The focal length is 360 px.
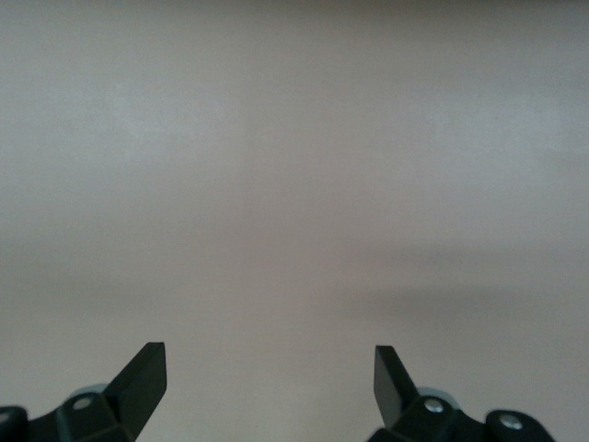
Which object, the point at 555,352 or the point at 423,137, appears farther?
the point at 555,352

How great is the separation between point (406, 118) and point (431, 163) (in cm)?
8.0

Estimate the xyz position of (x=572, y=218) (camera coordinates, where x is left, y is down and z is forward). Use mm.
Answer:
(-445, -6, 568)

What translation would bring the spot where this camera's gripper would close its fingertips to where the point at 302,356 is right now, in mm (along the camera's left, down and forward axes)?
(-20, 166, 434)

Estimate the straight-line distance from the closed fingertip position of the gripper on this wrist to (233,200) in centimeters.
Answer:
41.5

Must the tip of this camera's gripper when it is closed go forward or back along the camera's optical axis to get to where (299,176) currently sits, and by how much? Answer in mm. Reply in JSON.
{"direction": "forward", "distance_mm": 390}

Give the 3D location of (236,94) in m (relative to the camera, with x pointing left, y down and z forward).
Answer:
(0.092, -0.193, 0.536)

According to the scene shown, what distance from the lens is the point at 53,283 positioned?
0.58 meters

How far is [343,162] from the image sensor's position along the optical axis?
55.2 centimetres

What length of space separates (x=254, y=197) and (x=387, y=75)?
275 millimetres

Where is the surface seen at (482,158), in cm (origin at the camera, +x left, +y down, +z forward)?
(-29.0, -9.9, 55.3)

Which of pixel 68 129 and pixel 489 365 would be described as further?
pixel 489 365

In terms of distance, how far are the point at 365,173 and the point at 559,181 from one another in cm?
30.9

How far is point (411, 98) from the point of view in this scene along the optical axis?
1.769 feet

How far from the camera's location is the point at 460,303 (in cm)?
58.7

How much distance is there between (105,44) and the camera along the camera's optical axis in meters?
0.52

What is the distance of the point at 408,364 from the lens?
0.60 m

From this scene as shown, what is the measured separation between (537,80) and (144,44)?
1.950ft

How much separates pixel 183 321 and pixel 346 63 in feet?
1.59

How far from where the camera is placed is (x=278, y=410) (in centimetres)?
61.2

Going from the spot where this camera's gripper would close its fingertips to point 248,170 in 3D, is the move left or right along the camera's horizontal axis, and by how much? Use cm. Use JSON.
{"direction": "left", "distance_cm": 6.3}

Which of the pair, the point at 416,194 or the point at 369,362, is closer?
the point at 416,194

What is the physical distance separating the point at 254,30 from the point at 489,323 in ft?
1.96

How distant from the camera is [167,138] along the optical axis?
544 millimetres

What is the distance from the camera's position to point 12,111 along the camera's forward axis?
1.761ft
